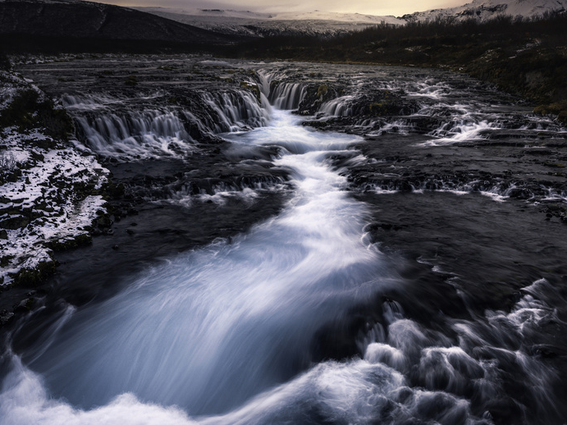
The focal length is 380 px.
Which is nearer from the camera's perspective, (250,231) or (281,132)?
(250,231)

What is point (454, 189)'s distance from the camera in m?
11.7

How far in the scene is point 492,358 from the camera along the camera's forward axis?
18.3 feet

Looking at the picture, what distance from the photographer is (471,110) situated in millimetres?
20247

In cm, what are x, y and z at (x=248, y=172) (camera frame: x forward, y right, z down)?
(1298, -123, -140)

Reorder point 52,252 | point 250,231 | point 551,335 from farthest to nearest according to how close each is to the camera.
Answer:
point 250,231 > point 52,252 > point 551,335

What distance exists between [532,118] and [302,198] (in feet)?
45.6

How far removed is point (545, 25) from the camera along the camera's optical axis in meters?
45.2

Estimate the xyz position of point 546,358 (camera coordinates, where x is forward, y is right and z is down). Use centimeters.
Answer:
(550, 379, 209)

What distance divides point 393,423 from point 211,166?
10.6 metres

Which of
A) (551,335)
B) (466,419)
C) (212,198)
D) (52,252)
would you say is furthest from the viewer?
(212,198)

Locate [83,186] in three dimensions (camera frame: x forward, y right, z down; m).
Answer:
(10.62, -5.69, -0.75)

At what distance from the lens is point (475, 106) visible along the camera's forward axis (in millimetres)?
21341

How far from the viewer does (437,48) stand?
1769 inches

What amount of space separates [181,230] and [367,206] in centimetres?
526

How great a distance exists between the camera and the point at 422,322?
630 centimetres

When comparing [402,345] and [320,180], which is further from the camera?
[320,180]

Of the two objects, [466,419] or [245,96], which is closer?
[466,419]

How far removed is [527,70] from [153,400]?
1224 inches

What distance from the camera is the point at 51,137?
12.6m

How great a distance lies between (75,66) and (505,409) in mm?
36667

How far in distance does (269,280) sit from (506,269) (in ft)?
15.6

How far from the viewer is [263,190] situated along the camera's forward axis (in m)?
12.4
